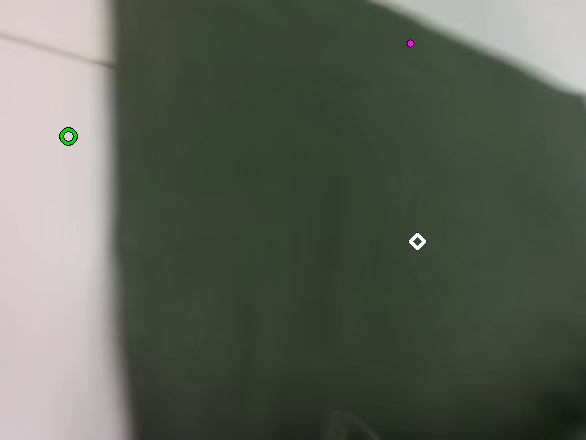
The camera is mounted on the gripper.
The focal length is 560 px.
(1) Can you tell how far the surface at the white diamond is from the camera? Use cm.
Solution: About 33.3 cm.
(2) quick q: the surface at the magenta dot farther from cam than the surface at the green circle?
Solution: Yep.
